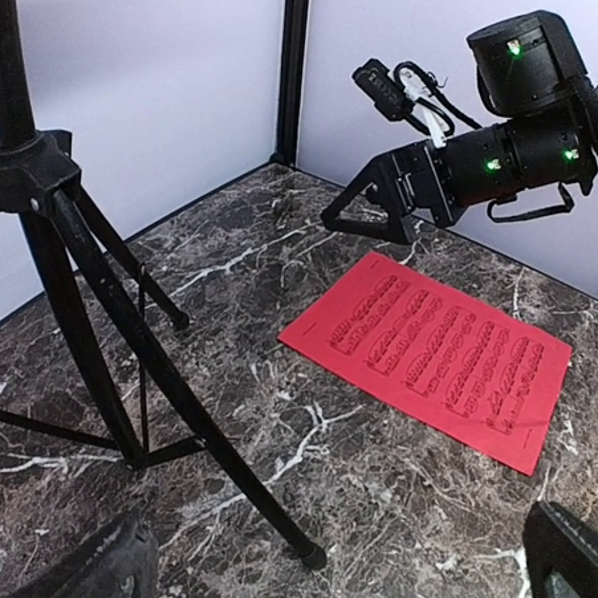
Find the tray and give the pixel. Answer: not visible
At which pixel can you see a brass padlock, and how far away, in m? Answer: not in frame
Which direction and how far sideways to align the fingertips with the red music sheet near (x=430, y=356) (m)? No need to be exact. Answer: right: 0.10
